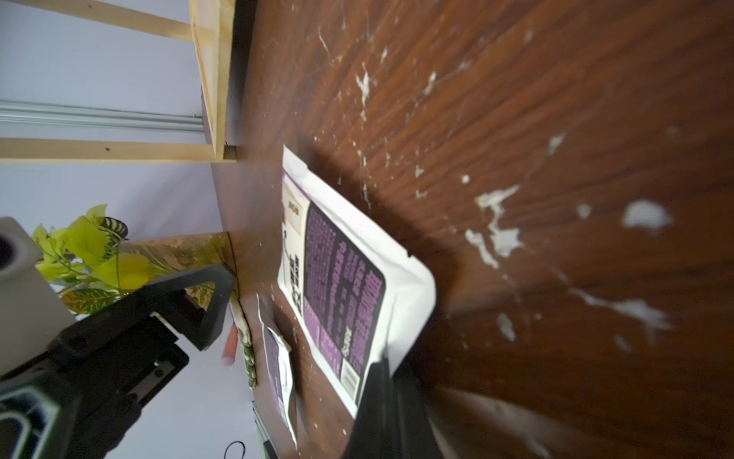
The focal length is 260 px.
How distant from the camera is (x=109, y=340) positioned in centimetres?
17.1

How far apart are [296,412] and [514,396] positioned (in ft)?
0.83

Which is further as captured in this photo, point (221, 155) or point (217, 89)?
point (221, 155)

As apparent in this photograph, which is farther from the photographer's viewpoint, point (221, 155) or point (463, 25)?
point (221, 155)

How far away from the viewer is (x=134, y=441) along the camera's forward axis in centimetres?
57.5

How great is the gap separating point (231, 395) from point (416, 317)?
0.82 meters

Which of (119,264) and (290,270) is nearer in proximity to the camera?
(290,270)

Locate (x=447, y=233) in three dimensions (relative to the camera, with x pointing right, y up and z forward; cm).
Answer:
(2.0, 0.0, 7.1)

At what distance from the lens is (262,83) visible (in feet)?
0.65

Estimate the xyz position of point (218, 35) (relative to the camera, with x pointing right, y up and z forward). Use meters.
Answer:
(-0.110, 0.128, 0.179)

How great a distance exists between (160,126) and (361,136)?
0.88m

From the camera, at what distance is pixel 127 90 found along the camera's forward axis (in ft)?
2.02

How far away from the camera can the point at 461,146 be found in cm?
6.5

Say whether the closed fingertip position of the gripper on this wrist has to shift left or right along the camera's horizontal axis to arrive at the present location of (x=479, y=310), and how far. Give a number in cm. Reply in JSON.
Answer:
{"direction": "right", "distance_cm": 2.6}

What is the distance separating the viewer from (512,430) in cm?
6.3

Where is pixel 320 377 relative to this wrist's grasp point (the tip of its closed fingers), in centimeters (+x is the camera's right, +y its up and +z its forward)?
(-4.0, -4.4, 8.4)

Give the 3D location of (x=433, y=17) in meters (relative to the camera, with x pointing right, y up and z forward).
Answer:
(0.015, 0.051, 0.066)

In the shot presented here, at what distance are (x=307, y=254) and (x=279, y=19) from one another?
133 millimetres

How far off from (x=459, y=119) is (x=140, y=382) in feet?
0.82

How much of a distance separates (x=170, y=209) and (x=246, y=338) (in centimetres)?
43.1

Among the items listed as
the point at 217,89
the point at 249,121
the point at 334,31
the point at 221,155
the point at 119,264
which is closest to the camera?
the point at 334,31

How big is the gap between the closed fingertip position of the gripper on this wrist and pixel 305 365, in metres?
0.14

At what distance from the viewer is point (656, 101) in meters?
0.04

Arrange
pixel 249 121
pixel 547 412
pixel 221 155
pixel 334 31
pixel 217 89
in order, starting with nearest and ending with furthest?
pixel 547 412 → pixel 334 31 → pixel 217 89 → pixel 249 121 → pixel 221 155

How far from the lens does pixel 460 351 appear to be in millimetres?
73

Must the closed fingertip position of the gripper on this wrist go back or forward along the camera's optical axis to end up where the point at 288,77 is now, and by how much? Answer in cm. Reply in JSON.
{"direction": "forward", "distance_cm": 5.9}

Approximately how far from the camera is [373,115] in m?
0.09
